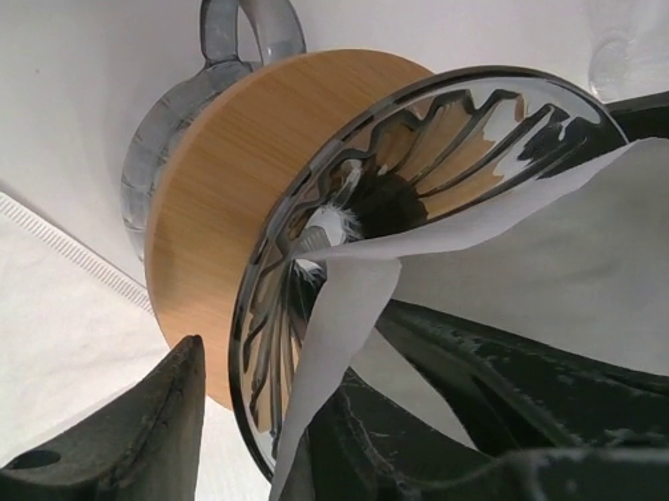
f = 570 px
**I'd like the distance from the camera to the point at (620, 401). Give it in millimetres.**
Approx. 91 mm

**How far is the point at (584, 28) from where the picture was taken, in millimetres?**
Approx. 342 mm

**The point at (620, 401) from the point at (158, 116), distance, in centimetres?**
Approx. 19.5 cm

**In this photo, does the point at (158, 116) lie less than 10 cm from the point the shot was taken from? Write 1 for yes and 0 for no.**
0

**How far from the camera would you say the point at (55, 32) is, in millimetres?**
Approx. 215 mm

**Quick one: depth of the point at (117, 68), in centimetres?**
Approx. 23.0 cm

